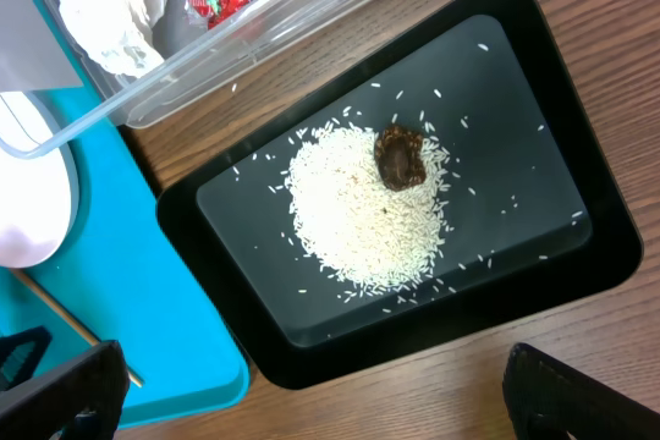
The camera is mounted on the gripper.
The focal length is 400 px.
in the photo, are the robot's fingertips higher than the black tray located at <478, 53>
No.
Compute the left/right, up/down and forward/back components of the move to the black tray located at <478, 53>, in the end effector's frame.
The TCP reaches the black tray located at <478, 53> after a tool-frame translation of 3.9 inches right, 2.5 inches up and 7.4 inches forward.
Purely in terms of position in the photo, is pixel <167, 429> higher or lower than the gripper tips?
In the photo, pixel <167, 429> appears lower than the gripper tips.
